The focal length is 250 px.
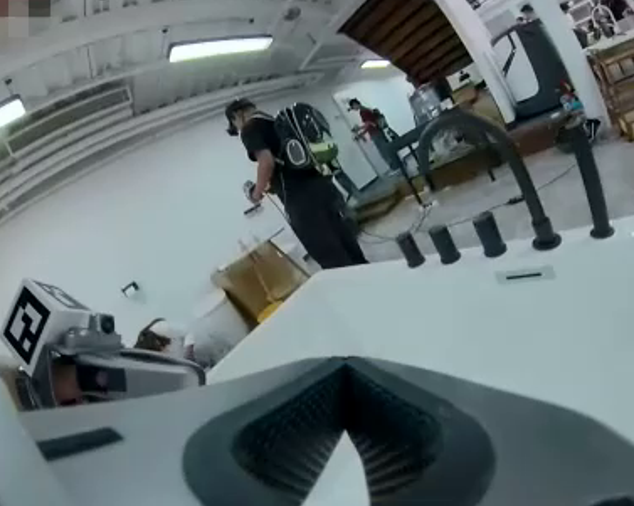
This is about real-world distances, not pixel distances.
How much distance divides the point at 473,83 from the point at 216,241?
12.236ft

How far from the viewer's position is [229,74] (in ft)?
9.236

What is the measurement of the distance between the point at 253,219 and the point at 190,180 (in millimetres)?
894

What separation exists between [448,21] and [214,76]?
3.317m

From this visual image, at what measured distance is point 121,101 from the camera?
183.8 centimetres

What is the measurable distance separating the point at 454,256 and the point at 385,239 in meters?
1.989

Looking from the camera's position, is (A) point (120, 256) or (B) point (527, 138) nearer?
(B) point (527, 138)

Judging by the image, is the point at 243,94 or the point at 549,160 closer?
the point at 549,160

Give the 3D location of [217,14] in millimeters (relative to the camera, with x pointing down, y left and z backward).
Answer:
(-1984, 901, -1595)

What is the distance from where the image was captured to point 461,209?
1.967 metres

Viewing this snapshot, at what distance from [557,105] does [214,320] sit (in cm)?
397.2

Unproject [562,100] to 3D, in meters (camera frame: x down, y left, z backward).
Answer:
(-1.522, -2.467, -1.636)

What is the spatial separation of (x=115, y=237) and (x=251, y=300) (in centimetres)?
165.1

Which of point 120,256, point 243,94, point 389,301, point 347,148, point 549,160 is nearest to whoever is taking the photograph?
point 389,301

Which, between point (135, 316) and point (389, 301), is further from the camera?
point (135, 316)

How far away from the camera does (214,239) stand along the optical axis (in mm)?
2969

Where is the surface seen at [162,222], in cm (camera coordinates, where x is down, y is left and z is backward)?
(-31.2, 173.5, -266.6)

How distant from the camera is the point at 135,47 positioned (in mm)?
1566

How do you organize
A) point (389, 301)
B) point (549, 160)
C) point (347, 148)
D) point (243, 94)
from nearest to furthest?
point (389, 301)
point (549, 160)
point (243, 94)
point (347, 148)

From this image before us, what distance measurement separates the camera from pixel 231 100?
289.7cm

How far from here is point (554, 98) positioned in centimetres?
169.3

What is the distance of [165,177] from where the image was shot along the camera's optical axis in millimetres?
2703

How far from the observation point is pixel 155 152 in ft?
8.669
